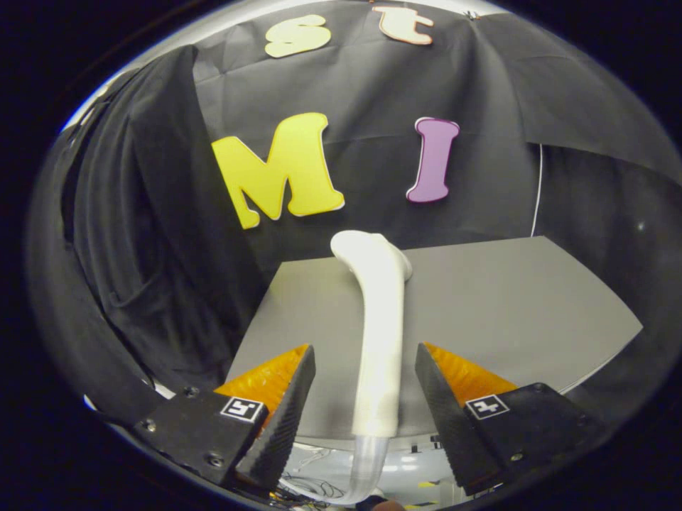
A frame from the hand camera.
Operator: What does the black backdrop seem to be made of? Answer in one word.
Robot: Fabric
Operator: Estimate how far the spot at x=379, y=333 lies from the spot at pixel x=349, y=121 in the physical scene. I need it in inches.
Robot: Estimated: 23.4 inches.
Operator: Camera distance of the spot at x=379, y=333? I need it in inches.
Robot: Approximately 6.6 inches.
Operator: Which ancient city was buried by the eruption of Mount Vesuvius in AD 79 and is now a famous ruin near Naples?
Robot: The city was Pompeii.
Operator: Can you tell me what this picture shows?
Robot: A fisheye view shows two gripper fingers on either side of a long off-white object with a bent top, in front of a grey surface and a dark backdrop decorated with colourful letters.
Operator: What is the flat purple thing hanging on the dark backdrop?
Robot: It is a cut-out letter I.
